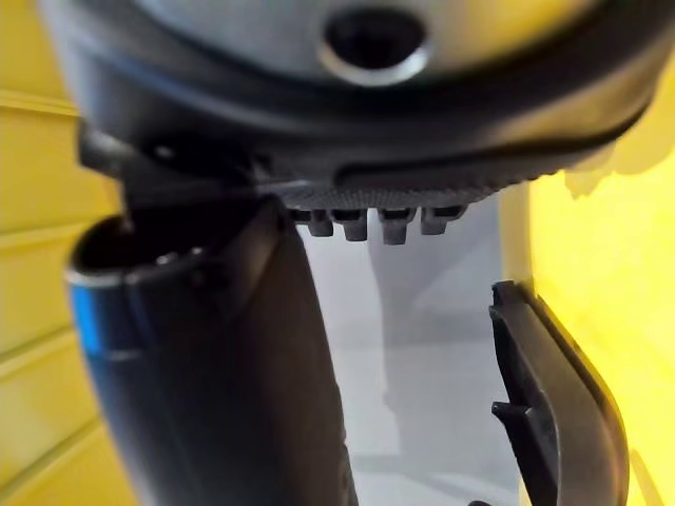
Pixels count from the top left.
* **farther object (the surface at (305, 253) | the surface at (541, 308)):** surface at (541, 308)
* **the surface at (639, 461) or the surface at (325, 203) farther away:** surface at (639, 461)
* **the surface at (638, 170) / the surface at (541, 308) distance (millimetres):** 153
